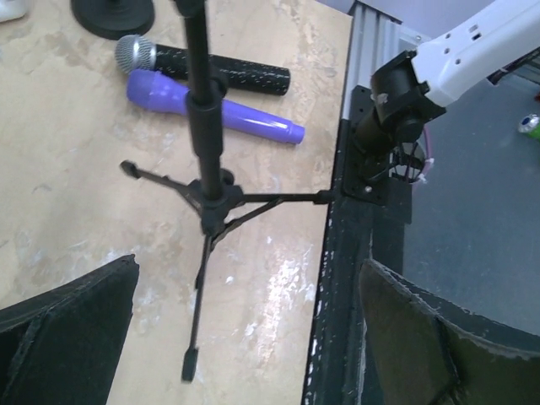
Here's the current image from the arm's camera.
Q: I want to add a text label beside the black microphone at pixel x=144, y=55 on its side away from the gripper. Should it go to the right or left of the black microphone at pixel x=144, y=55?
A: left
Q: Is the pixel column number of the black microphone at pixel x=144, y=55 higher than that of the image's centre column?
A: no
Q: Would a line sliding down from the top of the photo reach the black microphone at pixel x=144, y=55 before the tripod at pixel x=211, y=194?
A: yes
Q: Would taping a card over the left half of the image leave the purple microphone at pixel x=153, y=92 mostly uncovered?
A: no
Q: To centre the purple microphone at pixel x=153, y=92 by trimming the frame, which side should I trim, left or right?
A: right
